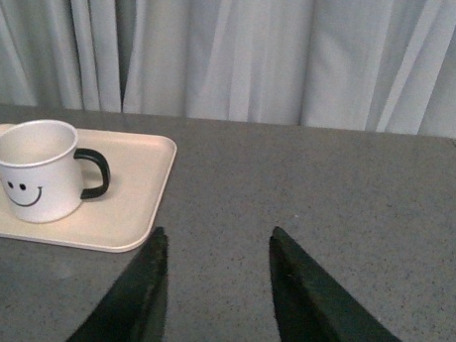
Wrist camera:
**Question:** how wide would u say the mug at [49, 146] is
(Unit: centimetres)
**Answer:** It measures about 9.7 cm.

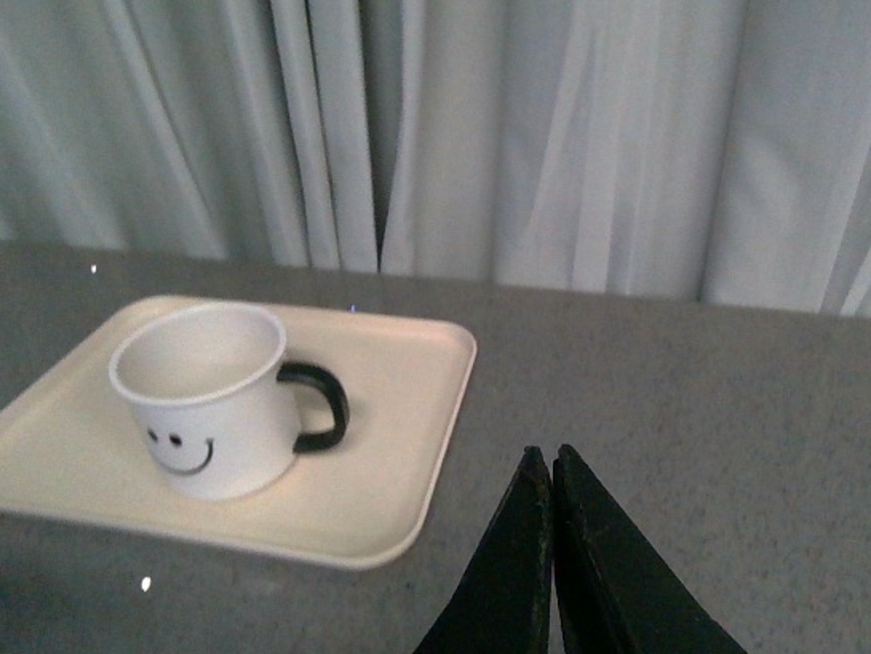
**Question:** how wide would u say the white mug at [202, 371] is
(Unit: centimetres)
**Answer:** It measures about 8.3 cm.

